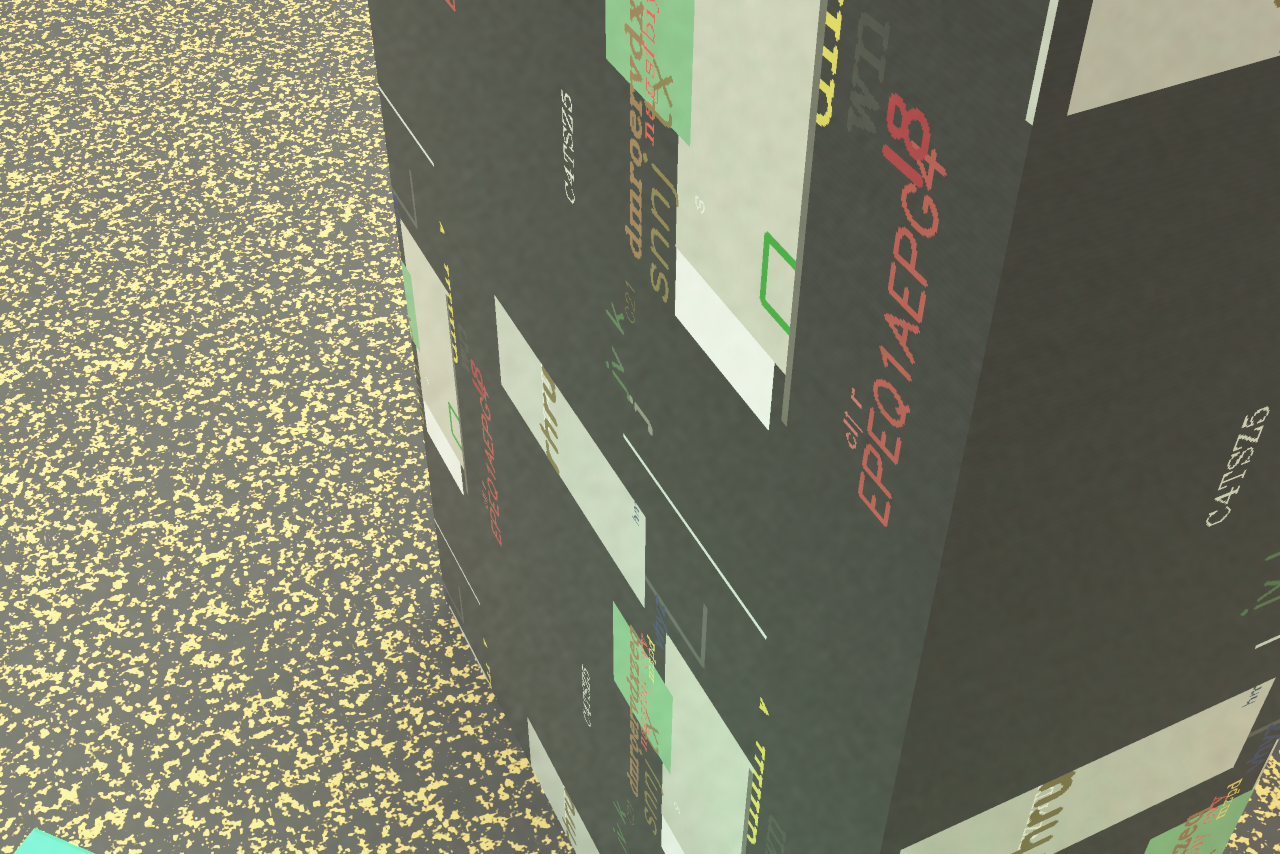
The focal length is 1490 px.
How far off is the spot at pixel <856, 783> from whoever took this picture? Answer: Around 14.9 centimeters.
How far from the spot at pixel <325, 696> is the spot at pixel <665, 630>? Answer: Around 14.2 centimeters.
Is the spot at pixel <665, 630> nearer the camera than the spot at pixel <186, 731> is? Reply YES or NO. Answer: YES.
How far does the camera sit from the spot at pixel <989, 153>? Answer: Around 9.7 centimeters.
